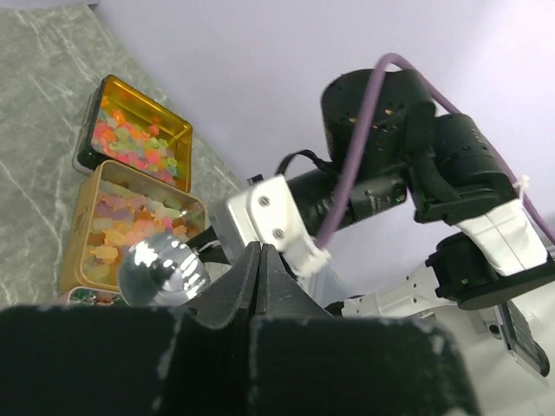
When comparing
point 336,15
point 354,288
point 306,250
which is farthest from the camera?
point 354,288

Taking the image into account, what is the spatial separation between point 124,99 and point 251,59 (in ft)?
0.866

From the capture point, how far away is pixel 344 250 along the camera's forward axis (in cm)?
93.1

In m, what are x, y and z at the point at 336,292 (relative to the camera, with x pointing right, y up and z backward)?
(0.163, -0.225, -0.926)

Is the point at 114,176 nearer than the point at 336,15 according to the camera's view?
Yes

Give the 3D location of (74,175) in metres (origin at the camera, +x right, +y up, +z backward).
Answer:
(-0.289, 0.050, -0.481)

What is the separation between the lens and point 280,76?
695mm

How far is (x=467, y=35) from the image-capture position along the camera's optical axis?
58.4cm

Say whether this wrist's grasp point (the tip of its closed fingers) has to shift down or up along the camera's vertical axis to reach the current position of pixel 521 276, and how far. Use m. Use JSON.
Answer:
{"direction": "down", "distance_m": 0.061}

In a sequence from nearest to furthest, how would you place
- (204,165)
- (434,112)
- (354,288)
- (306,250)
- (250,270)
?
(250,270), (306,250), (434,112), (204,165), (354,288)

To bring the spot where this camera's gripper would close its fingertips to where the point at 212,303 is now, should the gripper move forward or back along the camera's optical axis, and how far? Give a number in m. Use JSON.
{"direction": "back", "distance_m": 0.069}

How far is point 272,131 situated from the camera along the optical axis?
0.766m

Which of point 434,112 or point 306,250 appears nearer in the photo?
point 306,250

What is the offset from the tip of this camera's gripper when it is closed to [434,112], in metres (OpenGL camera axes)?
(0.107, 0.080, -0.067)

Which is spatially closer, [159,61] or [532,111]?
[532,111]

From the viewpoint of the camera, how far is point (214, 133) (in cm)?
78.5

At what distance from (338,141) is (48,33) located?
585 mm

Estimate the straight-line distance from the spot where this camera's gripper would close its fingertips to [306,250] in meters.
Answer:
0.046

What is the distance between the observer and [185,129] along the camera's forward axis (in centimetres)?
65.7

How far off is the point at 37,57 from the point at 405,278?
66.2cm

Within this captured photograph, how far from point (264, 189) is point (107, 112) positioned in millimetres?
488

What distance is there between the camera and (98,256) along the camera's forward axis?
436mm

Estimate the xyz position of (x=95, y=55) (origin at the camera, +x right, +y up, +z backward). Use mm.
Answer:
(-331, 284, -615)

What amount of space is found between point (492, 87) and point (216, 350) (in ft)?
2.450

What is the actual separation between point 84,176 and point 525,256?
0.583 m

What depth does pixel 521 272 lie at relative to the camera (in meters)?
0.398

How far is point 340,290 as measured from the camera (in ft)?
3.107
